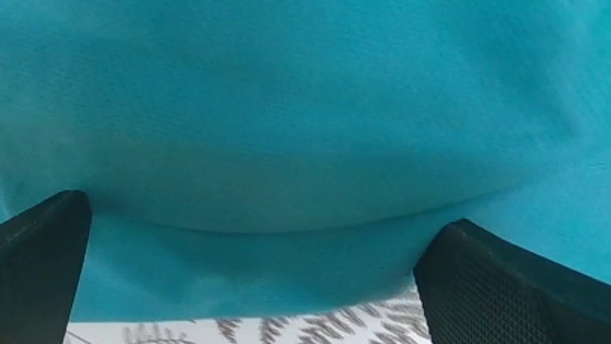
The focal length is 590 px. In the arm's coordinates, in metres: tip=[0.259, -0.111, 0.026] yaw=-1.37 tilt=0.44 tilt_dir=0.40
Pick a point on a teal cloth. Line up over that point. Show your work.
Teal cloth: at (314, 17)
Spot straight below the gripper: (242, 208)
Error right in the picture ~ 0.016 m
Error up in the picture ~ 0.049 m
Picture right, in the arm's axes = (cos(yaw), sin(yaw)) = (cos(-1.37), sin(-1.37)) = (0.199, -0.980)
Picture up, in the arm's axes = (-sin(yaw), cos(yaw)) = (0.980, 0.199)
Move = error right * picture right + error up * picture up = 0.016 * (0.199, -0.980) + 0.049 * (0.980, 0.199) = (0.051, -0.006) m
Target = tip + move = (0.259, -0.111) + (0.051, -0.006) = (0.310, -0.117) m
Distance to move = sqrt(0.051**2 + (-0.006)**2) = 0.051 m
Lined up before moving (within 0.02 m)? 0.051 >= 0.02, so no
